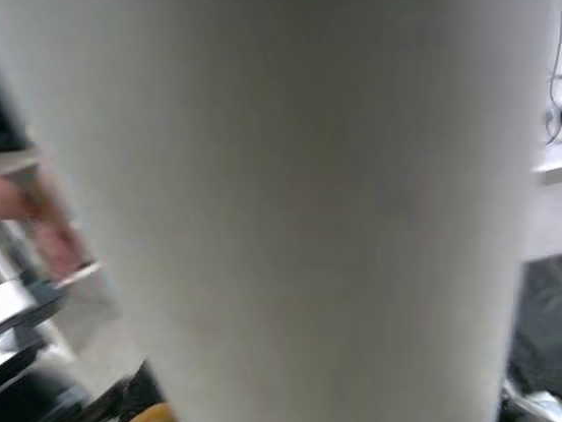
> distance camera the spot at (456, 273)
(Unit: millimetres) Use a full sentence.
Seen from the camera, the spot at (456, 273) lies at a depth of 52 millimetres.
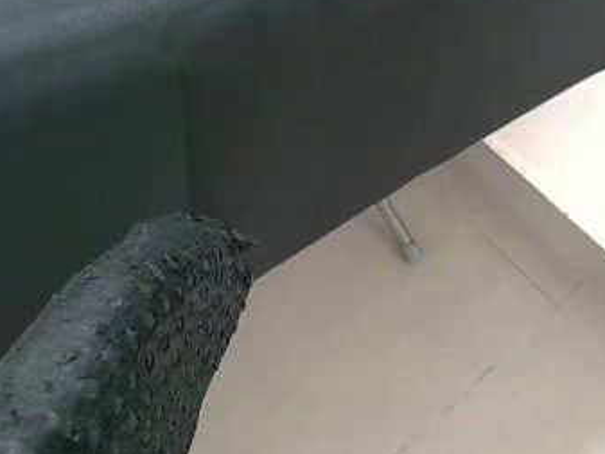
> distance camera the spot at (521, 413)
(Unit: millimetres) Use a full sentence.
Seen from the camera, the spot at (521, 413) lies at a depth of 939 millimetres.
